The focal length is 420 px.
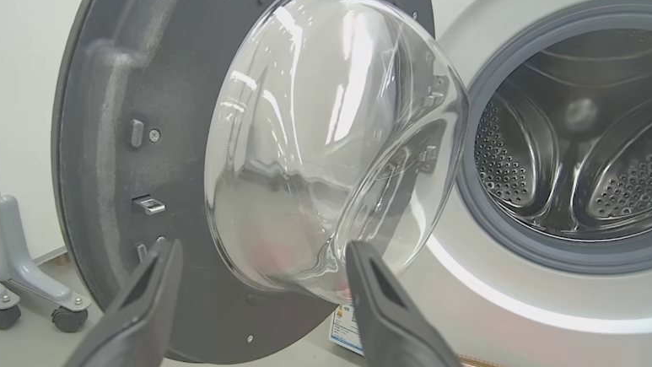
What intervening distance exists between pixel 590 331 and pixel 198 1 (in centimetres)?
60.7

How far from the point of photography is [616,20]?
1.564 ft

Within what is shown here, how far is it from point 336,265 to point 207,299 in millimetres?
97

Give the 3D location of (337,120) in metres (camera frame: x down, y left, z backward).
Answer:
(-0.042, -0.007, -0.289)

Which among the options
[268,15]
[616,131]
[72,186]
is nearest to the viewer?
[72,186]

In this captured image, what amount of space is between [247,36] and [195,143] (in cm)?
7.6

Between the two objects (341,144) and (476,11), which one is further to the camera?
(476,11)

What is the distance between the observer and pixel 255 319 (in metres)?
0.353

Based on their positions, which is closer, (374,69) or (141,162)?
(141,162)

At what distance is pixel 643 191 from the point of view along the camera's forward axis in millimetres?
596

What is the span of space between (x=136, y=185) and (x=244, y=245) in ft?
0.305

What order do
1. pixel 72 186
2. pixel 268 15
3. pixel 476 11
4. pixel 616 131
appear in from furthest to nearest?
pixel 616 131 → pixel 476 11 → pixel 268 15 → pixel 72 186

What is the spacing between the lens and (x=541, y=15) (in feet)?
1.637

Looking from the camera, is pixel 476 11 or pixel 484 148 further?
pixel 484 148

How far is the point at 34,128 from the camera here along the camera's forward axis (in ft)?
2.172

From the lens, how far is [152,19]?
202 millimetres

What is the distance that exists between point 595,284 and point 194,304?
52.3cm

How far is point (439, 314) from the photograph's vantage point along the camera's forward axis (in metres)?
0.640

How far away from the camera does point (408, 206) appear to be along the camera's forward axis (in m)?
0.359

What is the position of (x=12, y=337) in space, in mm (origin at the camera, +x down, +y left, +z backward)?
(278, 561, -653)

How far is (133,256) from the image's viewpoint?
0.227m

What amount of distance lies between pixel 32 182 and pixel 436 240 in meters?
0.704

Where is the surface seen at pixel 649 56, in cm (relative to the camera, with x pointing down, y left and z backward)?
(-16.4, -41.6, -57.7)
